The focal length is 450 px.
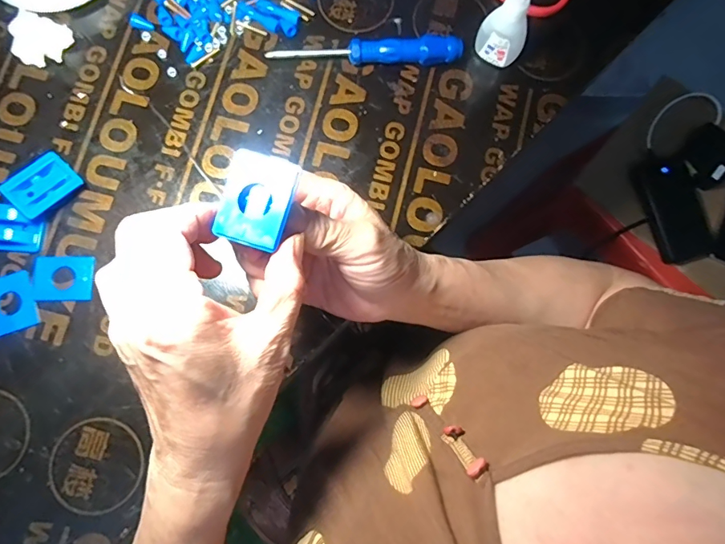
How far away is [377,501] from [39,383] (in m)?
0.254

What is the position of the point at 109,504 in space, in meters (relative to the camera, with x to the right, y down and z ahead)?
(-0.174, 0.159, 0.311)

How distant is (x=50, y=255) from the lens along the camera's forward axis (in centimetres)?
33.6

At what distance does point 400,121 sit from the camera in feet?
1.185

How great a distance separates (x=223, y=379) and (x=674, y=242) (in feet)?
2.403

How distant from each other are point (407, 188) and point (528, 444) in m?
0.205

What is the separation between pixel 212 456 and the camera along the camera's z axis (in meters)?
0.205

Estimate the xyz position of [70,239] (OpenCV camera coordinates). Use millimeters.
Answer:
(-218, -24, 339)

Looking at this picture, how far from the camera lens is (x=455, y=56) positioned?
359 mm

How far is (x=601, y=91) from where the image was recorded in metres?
1.098

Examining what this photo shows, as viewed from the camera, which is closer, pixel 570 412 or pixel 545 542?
pixel 545 542

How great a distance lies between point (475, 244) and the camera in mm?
1044

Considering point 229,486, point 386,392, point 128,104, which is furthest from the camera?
point 128,104

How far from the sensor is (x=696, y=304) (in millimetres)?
297

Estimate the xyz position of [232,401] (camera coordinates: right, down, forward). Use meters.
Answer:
(-0.058, 0.058, 0.201)

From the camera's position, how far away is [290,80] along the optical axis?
36.5cm

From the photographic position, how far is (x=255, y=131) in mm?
357

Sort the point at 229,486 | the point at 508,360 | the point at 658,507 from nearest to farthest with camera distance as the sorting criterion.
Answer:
the point at 658,507, the point at 229,486, the point at 508,360

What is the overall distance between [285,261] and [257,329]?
0.036 metres

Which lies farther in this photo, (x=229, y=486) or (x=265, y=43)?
(x=265, y=43)

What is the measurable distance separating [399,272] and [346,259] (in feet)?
0.123

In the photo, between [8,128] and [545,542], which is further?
[8,128]

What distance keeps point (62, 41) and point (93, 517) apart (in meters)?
0.358
